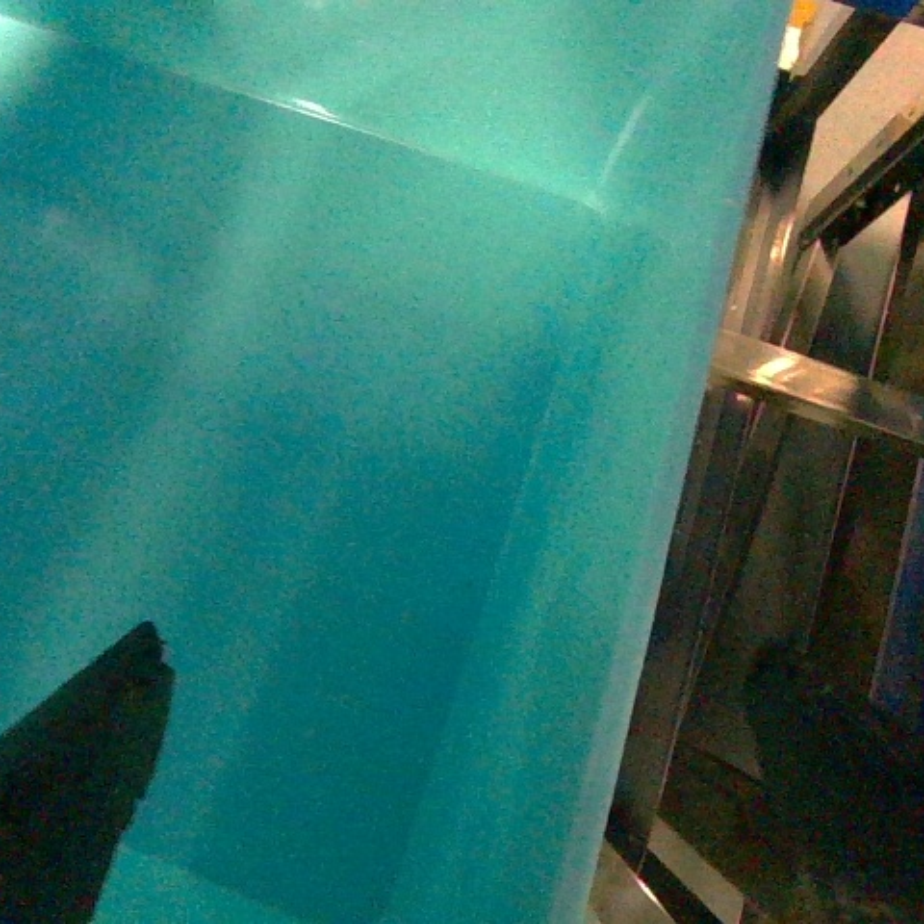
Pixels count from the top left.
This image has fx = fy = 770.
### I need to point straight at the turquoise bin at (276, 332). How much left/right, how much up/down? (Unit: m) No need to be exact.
That's 0.04 metres to the left and 0.00 metres up.

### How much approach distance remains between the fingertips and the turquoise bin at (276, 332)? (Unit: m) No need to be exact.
Roughly 0.12 metres ahead of the tips.

